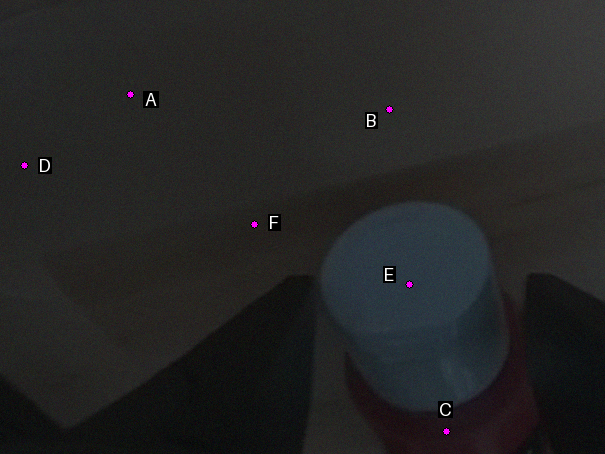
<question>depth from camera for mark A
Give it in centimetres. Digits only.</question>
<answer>10</answer>
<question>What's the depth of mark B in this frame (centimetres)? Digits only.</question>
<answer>10</answer>
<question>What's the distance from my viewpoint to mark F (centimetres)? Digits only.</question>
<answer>12</answer>
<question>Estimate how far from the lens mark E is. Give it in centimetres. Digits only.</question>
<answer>10</answer>
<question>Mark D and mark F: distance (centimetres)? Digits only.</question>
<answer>4</answer>
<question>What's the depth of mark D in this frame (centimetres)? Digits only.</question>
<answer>11</answer>
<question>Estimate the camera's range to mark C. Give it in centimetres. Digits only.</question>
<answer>11</answer>
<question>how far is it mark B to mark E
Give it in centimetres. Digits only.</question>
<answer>3</answer>
